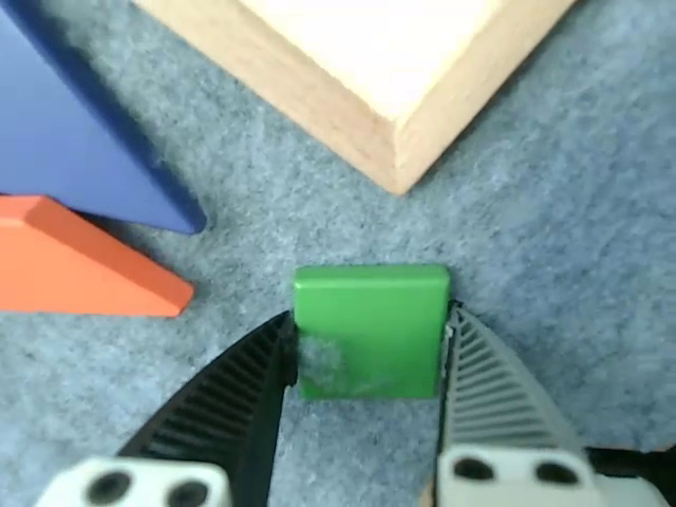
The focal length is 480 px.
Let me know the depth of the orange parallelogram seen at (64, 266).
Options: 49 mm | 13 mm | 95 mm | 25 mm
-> 95 mm
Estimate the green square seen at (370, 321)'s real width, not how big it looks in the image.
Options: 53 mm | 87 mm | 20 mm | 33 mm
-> 33 mm
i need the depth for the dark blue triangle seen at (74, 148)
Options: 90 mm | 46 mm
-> 90 mm
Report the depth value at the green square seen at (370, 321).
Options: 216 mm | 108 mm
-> 108 mm
